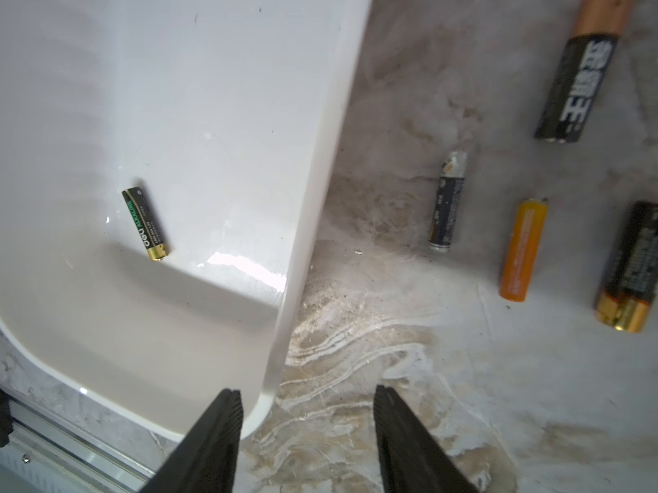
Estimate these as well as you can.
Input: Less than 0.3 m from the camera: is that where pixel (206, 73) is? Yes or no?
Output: Yes.
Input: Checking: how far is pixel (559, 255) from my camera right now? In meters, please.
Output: 0.13
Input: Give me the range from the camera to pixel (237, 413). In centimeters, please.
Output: 9
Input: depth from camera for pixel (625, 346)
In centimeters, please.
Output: 14
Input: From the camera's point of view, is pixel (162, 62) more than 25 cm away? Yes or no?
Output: No.
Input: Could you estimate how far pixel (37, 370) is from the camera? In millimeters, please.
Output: 244
